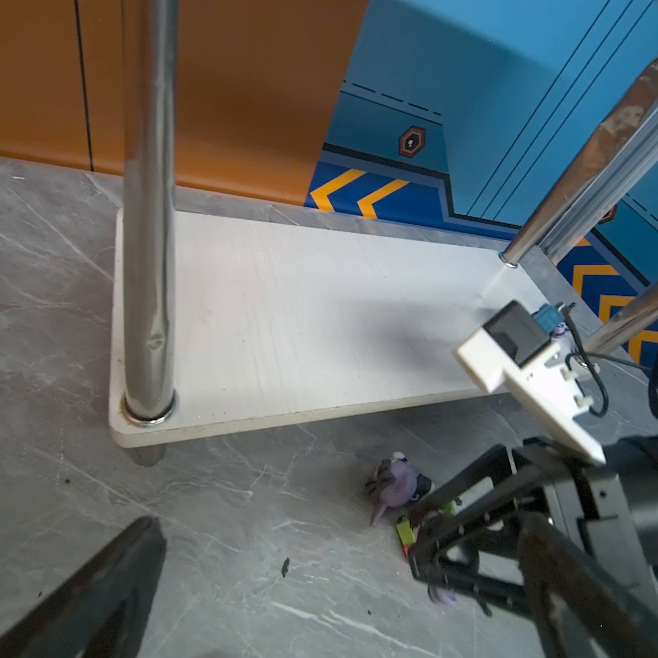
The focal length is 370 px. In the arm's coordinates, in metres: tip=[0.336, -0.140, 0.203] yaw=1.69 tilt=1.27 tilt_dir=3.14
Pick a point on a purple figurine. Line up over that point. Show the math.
Purple figurine: at (399, 484)
Where the gripper would land: (216, 640)
Offset right in the image: about 0.113 m
Offset up in the image: about 0.089 m
Image right, in the arm's axes = (cos(yaw), sin(yaw)) = (cos(1.69), sin(1.69)) = (-0.119, 0.993)
Image up, in the arm's axes = (-sin(yaw), cos(yaw)) = (-0.993, -0.119)
Move = offset right * image right + offset up * image up = 0.113 * (-0.119, 0.993) + 0.089 * (-0.993, -0.119) = (-0.102, 0.102) m
Target = tip + move = (0.336, -0.140) + (-0.102, 0.102) = (0.234, -0.038) m
Distance to move = sqrt((-0.102)^2 + 0.102^2) = 0.144 m
Lined up before the move (within 0.02 m)? 0.144 >= 0.02, so no
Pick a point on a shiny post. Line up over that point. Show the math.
Shiny post: at (141, 366)
Where the gripper would land: (216, 640)
Offset right in the image: about -0.073 m
Offset up in the image: about 0.084 m
Image right, in the arm's axes = (cos(yaw), sin(yaw)) = (cos(1.69), sin(1.69)) = (-0.119, 0.993)
Image up, in the arm's axes = (-sin(yaw), cos(yaw)) = (-0.993, -0.119)
Move = offset right * image right + offset up * image up = -0.073 * (-0.119, 0.993) + 0.084 * (-0.993, -0.119) = (-0.075, -0.082) m
Target = tip + move = (0.336, -0.140) + (-0.075, -0.082) = (0.261, -0.222) m
Distance to move = sqrt((-0.075)^2 + (-0.082)^2) = 0.111 m
Lined up before the move (within 0.02 m)? 0.111 >= 0.02, so no
